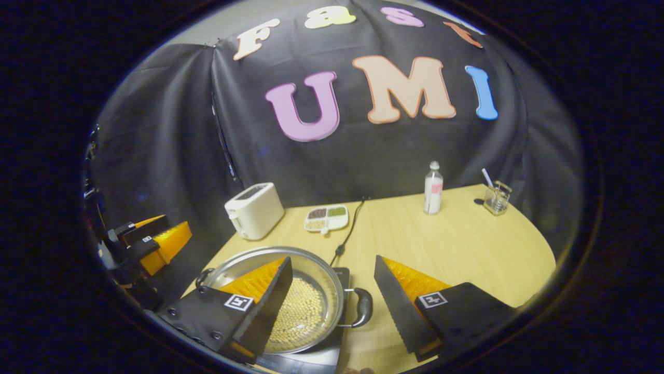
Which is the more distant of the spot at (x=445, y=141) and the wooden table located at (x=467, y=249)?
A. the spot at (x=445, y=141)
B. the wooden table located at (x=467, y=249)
A. the spot at (x=445, y=141)
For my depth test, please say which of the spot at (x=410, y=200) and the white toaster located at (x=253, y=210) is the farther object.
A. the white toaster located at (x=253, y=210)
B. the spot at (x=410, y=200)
B. the spot at (x=410, y=200)
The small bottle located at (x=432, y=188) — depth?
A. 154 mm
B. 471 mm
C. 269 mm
B. 471 mm
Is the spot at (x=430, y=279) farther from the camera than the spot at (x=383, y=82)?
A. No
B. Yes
A. No
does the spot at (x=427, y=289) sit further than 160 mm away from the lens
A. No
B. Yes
A. No
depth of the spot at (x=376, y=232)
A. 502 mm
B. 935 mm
A. 502 mm
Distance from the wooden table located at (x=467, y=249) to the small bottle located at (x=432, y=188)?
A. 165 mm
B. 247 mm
B. 247 mm
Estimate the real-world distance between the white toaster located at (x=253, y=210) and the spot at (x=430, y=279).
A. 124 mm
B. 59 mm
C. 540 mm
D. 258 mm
C. 540 mm
